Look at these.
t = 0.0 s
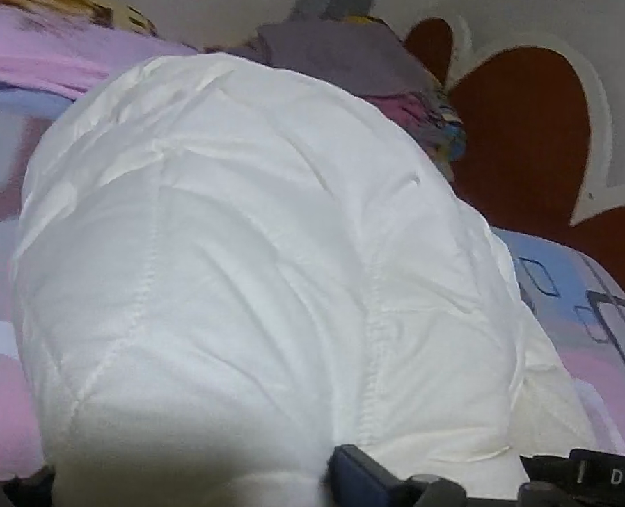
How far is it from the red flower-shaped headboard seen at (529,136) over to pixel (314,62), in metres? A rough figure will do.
0.7

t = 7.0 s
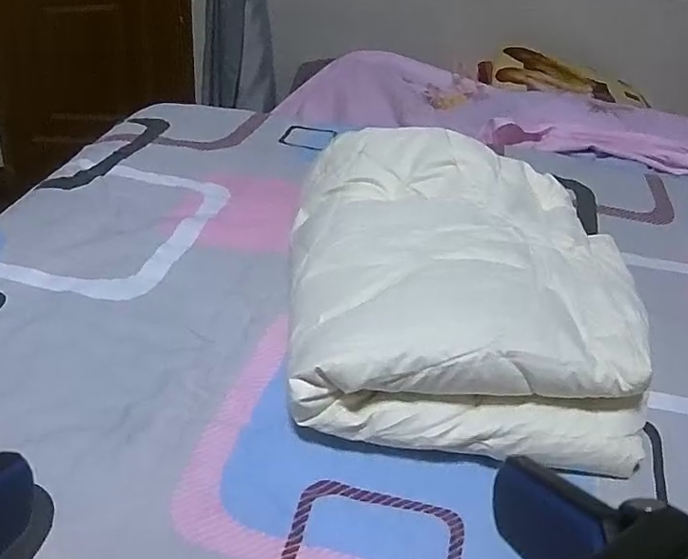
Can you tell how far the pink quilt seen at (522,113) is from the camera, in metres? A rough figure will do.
1.2

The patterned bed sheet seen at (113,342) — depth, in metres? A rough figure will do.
0.6

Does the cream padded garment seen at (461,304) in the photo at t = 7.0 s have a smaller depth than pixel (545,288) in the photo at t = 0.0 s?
yes

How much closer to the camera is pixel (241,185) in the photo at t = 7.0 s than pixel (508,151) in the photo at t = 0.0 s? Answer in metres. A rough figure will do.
0.7

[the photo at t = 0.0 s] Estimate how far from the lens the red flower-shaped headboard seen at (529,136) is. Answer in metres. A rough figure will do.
1.4

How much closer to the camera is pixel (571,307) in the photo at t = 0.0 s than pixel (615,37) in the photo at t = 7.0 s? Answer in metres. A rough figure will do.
1.4

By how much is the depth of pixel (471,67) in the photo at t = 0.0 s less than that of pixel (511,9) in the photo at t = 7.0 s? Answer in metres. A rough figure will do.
0.4

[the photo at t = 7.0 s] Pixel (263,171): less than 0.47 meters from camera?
no

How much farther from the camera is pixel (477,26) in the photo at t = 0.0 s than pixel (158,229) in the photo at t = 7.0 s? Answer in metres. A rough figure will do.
1.0

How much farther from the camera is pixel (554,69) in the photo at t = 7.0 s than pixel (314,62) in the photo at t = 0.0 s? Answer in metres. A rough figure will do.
0.4

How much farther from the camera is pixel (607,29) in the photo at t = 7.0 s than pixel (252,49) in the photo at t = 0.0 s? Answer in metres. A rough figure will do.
0.4

